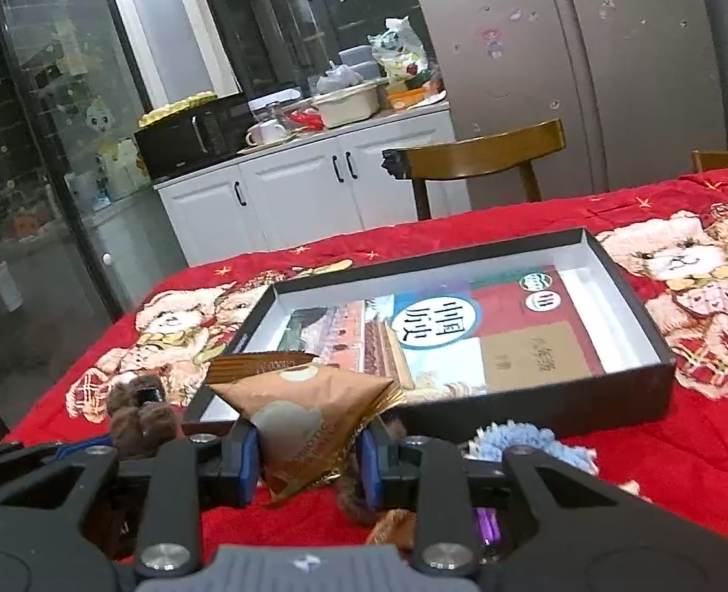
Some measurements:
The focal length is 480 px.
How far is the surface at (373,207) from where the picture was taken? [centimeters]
around 193.6 centimeters
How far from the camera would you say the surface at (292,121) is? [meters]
around 2.010 meters
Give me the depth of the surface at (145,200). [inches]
around 87.1 inches
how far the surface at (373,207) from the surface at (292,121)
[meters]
around 0.538 meters
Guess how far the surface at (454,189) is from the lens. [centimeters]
around 182.1 centimeters
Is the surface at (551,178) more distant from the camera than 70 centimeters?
yep
